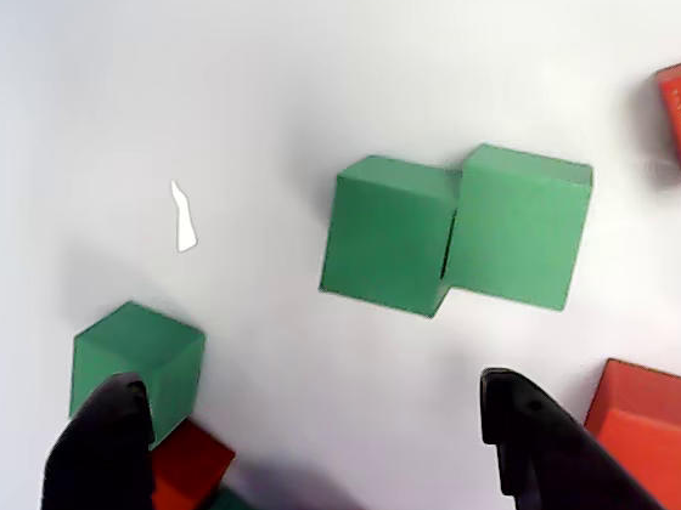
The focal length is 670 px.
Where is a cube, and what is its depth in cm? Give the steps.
Position in the image: (523, 204)
Edge pixels: (502, 297), (532, 154)
Span in the image = √((532 - 502)² + (297 - 154)²) = 146 px
Actual span ≈ 2.4 cm
Depth = focal length × actual span / span in the image = 670 × 2.4 / 146 = 11.0 cm
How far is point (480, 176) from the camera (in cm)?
10.3
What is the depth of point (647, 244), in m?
0.112
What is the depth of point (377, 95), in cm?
11.8
